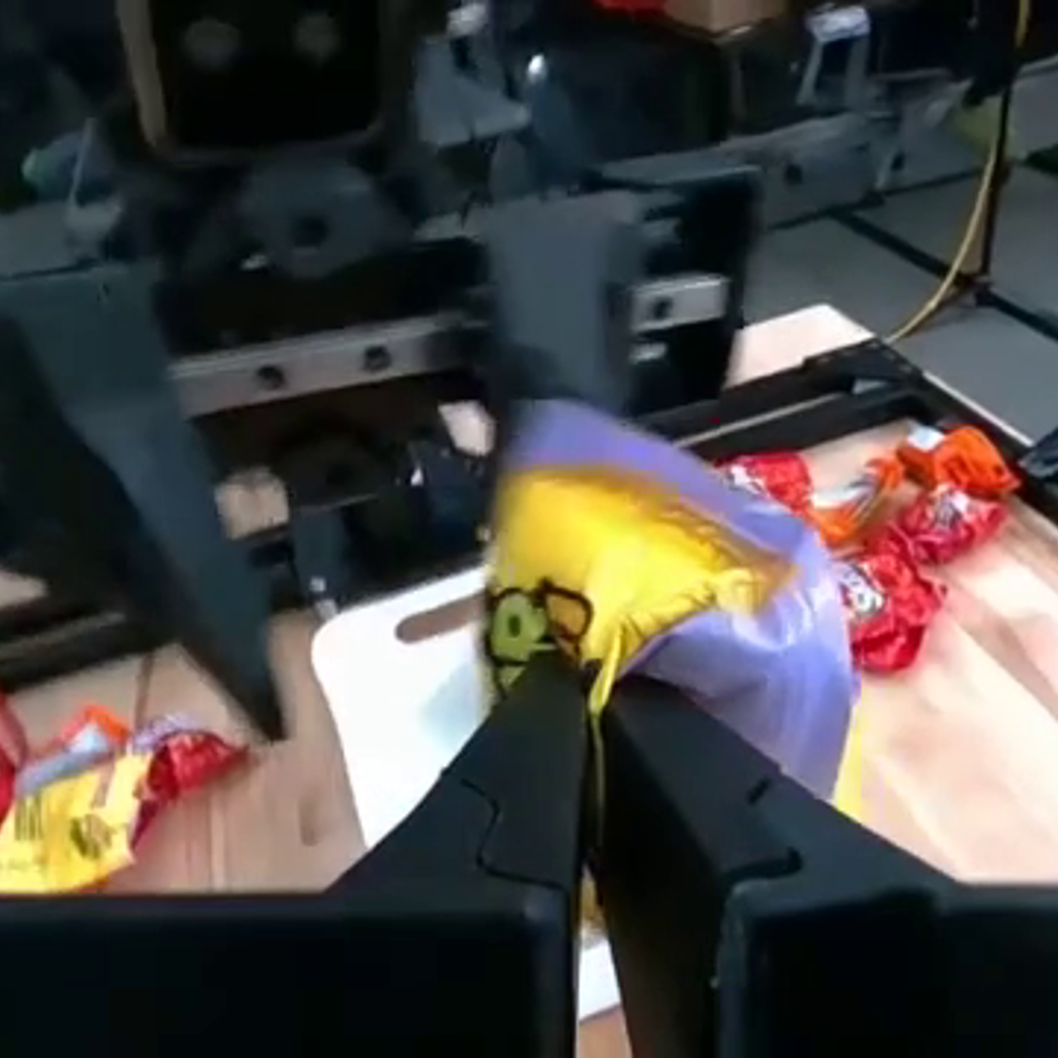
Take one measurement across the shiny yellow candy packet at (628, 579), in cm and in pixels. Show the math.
Actual span ≈ 4.0 cm
Edges: (494, 533), (847, 654)
Span in pixels = √((847 − 494)² + (654 − 533)²) = 373 px
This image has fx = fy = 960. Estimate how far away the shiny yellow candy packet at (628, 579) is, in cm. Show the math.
Distance = focal length × actual span ÷ span in pixels = 960 × 4.0 ÷ 373 = 10.3 cm
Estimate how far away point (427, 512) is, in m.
0.604
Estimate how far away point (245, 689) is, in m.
0.119
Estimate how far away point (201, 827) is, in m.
0.478
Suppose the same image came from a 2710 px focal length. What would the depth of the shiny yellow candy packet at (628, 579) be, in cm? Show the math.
Distance = focal length × actual span ÷ span in pixels = 2710 × 4.0 ÷ 373 = 29.1 cm
